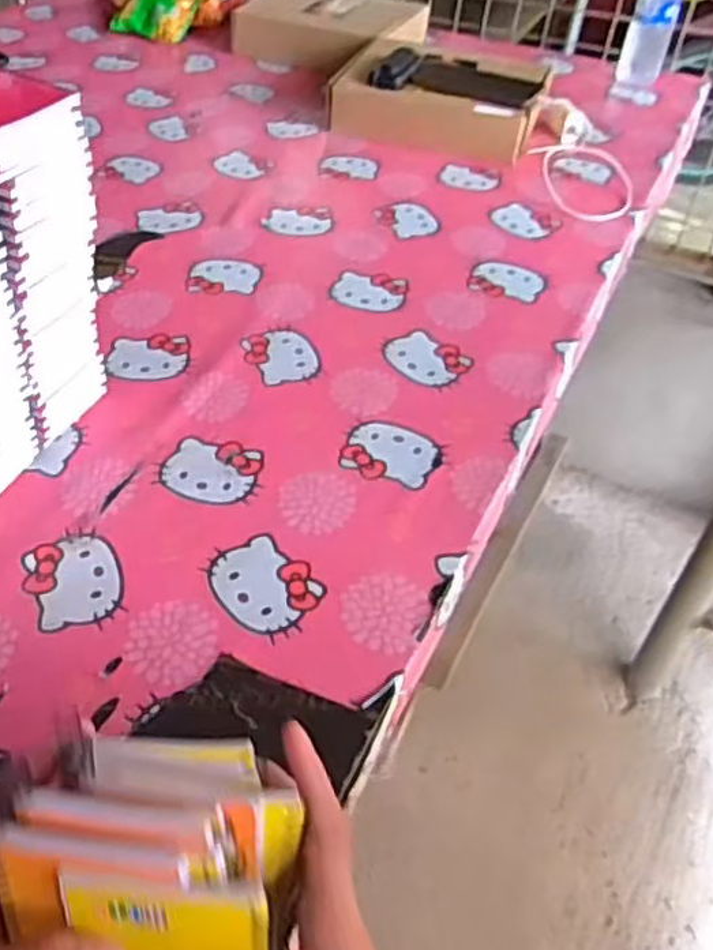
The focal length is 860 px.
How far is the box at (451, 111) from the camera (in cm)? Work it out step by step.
Edge pixels: (329, 83), (537, 120)
True size ≈ 29.5 cm
Size in the image = sqrt((537 - 329)^2 + (120 - 83)^2) = 211 px
Depth = focal length * true size / size in the image = 860 * 29.5 / 211 = 120.2 cm
